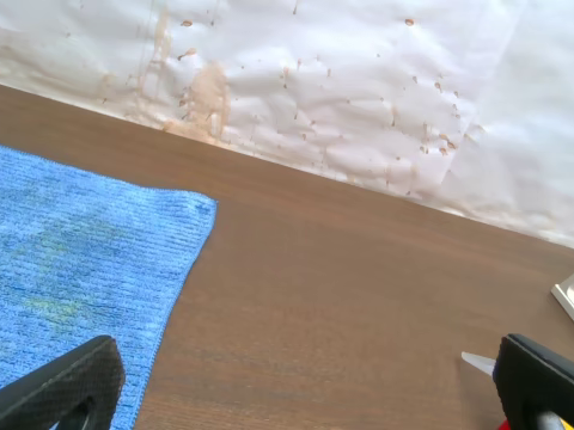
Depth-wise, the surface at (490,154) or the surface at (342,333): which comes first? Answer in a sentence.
Looking at the surface at (490,154) and the surface at (342,333), what sits nearer the lens is the surface at (342,333).
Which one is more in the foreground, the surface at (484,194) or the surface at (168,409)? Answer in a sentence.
Of the surface at (484,194) and the surface at (168,409), nearest the camera position is the surface at (168,409).
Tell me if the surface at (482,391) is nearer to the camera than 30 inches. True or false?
True.
